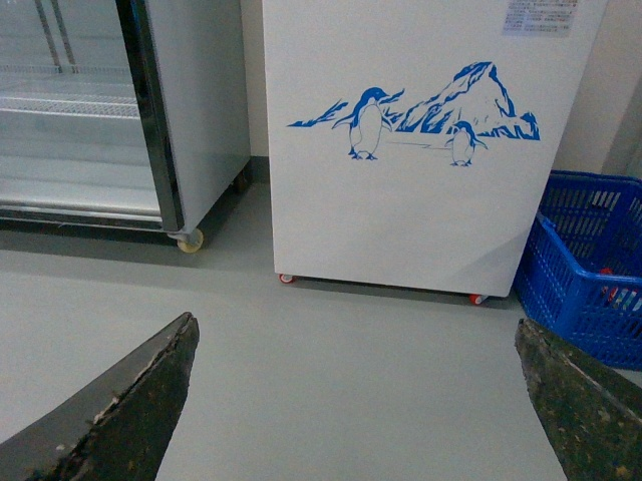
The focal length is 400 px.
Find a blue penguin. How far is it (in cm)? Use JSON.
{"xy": [366, 120], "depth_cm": 67.1}
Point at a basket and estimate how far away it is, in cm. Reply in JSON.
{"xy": [578, 280], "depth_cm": 64.3}
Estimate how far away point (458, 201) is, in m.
0.72
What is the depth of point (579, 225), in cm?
95.2
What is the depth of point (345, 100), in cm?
65.9
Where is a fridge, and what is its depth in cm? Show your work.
Position in the image: (417, 112)
Endpoints: (270, 148), (556, 148)
Size in the image = 556 − 270 = 286 px
Real size ≈ 48.1 cm
Distance from the camera = focal length × real size / size in the image = 400 × 48.1 / 286 = 67.3 cm
